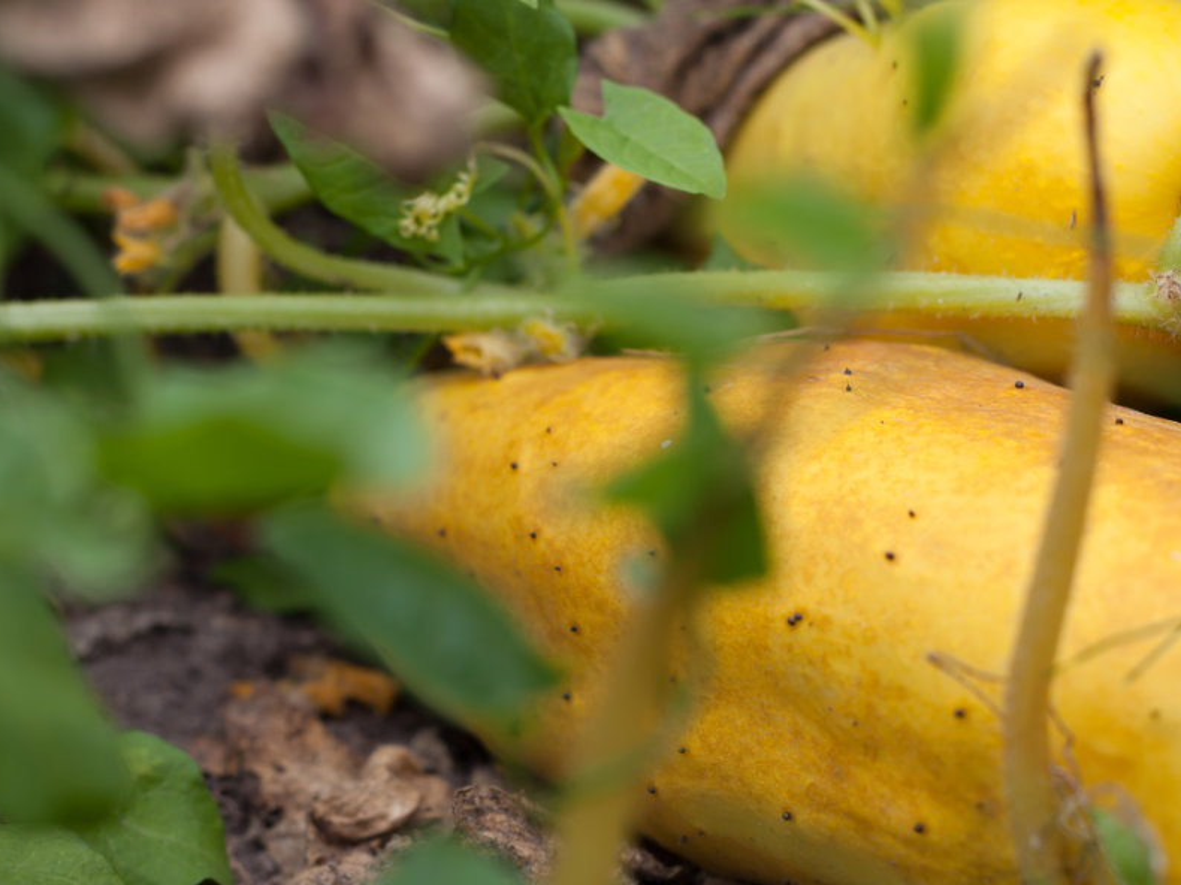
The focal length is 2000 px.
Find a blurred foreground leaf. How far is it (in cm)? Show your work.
Pixel: (265, 432)
Edge pixels: (100, 455), (413, 414)
Apparent size = sqrt((413 - 100)^2 + (455 - 414)^2) = 316 px
Real size: about 5.9 cm
Distance = focal length * real size / apparent size = 2000 * 5.9 / 316 = 37.3 cm
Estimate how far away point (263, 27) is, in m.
0.491
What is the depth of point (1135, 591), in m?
0.579
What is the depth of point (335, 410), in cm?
37.1
